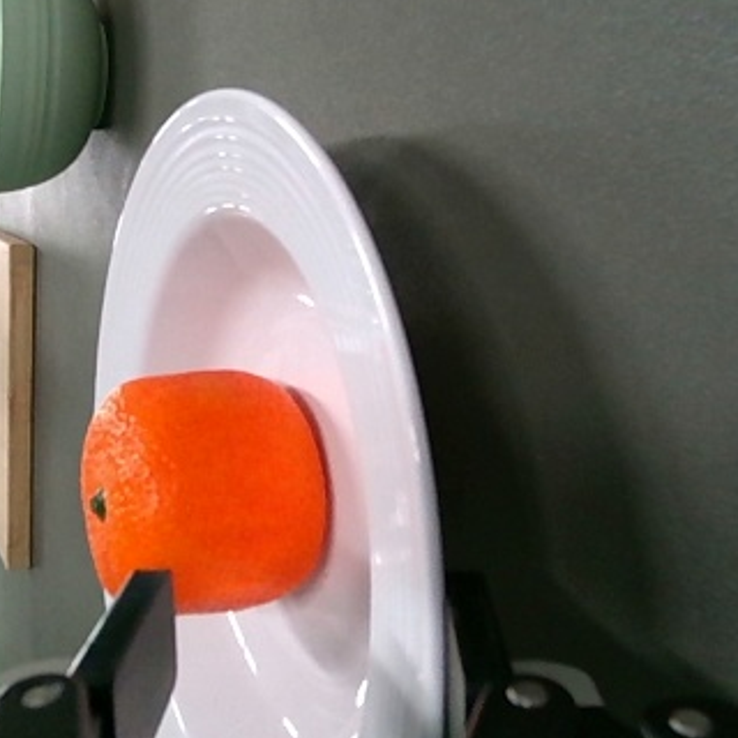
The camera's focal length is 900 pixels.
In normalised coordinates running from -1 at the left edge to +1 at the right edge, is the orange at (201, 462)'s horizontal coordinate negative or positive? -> negative
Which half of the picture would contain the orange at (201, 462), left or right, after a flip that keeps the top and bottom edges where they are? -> right
